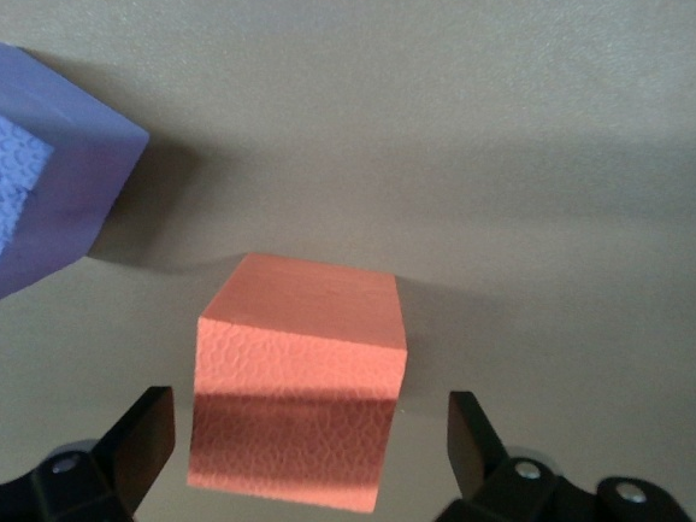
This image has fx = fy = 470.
Q: To get to the orange block at pixel [300, 394], must the purple block at pixel [24, 215] move right or left in the picture?
A: right
Q: Down or up: in the picture, where is the orange block at pixel [300, 394] compared with the purple block at pixel [24, 215]?
A: down
